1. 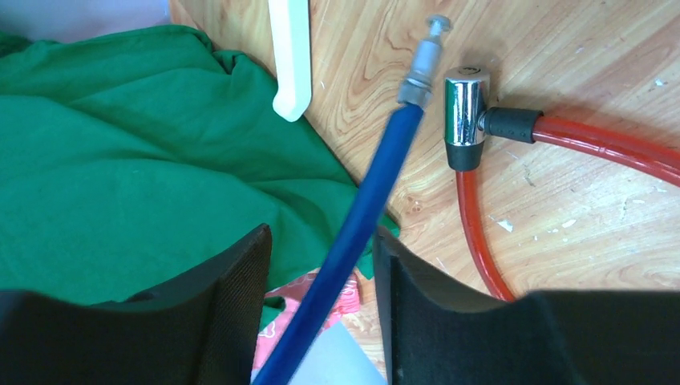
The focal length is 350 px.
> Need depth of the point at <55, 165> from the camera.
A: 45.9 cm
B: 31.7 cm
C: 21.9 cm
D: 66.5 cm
B
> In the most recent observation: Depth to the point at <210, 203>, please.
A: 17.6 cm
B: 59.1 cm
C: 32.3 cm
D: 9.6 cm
C
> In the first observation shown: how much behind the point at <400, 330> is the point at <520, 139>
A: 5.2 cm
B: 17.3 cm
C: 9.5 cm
C
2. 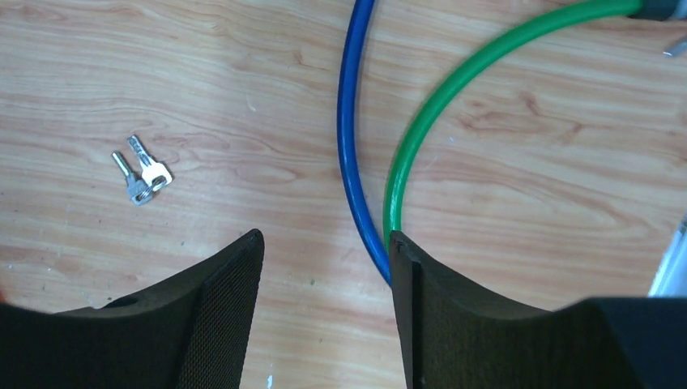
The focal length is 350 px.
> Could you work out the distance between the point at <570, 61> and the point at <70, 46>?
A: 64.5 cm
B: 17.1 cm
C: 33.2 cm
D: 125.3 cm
C
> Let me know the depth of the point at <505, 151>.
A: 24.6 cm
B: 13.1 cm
A
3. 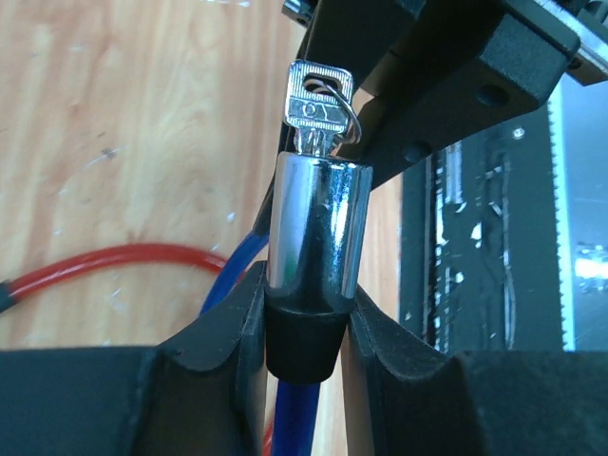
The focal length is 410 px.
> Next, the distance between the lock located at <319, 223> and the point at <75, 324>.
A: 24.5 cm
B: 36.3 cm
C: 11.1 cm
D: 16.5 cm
A
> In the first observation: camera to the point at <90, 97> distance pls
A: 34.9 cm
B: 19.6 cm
A
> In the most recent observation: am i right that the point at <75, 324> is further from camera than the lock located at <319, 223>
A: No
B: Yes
B
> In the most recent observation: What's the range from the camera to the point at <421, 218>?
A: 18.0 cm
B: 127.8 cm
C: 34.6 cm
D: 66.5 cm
C
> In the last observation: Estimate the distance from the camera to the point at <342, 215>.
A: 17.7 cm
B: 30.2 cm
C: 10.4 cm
C
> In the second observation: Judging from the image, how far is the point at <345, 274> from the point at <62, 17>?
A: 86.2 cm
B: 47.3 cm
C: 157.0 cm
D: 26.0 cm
D
